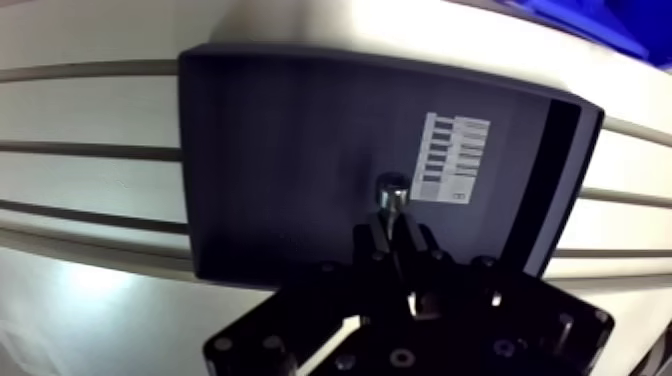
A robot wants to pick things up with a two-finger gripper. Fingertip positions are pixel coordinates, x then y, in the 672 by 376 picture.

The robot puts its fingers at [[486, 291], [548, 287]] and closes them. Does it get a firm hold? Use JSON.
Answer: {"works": false, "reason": "misses"}

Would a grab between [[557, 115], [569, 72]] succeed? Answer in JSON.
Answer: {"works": false, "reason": "finger_hits_object"}

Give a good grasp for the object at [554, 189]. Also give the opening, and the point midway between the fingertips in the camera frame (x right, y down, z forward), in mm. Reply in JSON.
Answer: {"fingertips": [[409, 89], [415, 38]], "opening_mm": 25, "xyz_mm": [43, -60, 170]}

